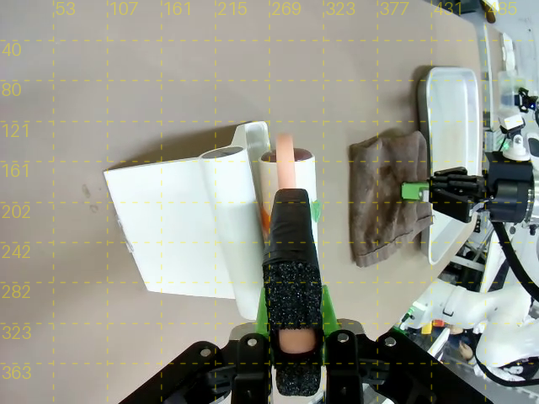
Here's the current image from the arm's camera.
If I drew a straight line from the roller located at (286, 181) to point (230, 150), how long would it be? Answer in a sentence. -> Measured in 3D, the distance from the roller located at (286, 181) to point (230, 150) is 35 millimetres.
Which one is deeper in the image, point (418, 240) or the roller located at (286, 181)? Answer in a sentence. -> Checking the roller located at (286, 181) against point (418, 240), the farther from the camera turns out to be point (418, 240).
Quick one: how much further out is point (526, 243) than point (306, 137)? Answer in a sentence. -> The offset in depth of point (526, 243) relative to point (306, 137) is 2118 millimetres.
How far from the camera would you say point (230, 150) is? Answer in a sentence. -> Point (230, 150) is at a depth of 158 millimetres.
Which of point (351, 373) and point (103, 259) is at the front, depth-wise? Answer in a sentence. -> Comparing how far point (351, 373) and point (103, 259) are from the camera, the nearer is point (351, 373).
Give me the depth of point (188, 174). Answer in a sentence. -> From the lens, point (188, 174) is about 173 millimetres away.
